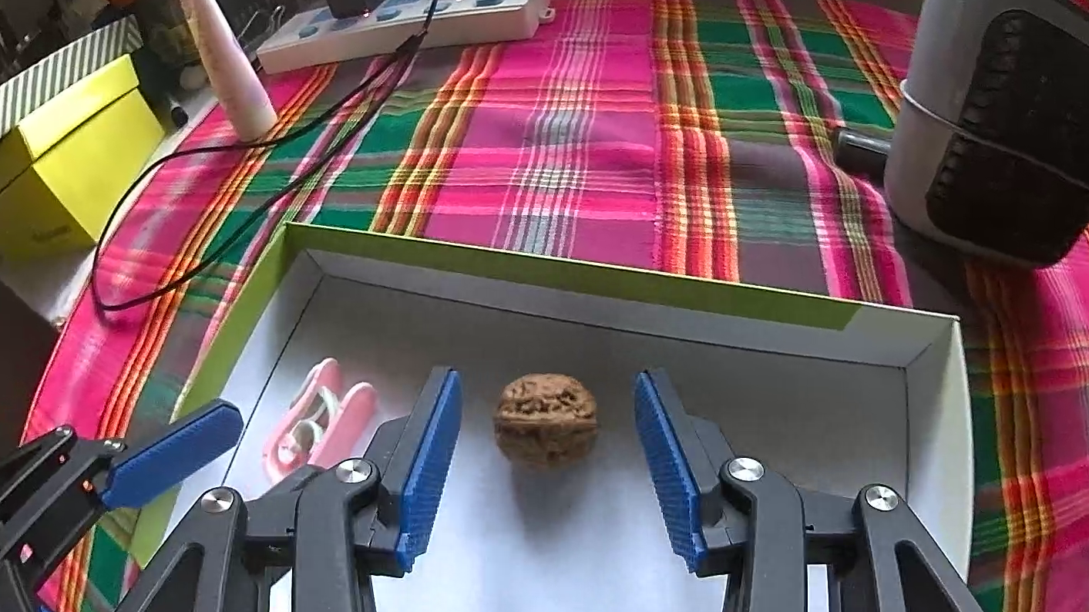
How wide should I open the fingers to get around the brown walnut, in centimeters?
2.8 centimetres
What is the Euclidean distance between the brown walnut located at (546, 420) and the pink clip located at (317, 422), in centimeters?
7.8 centimetres
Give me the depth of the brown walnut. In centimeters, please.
12.1 centimetres
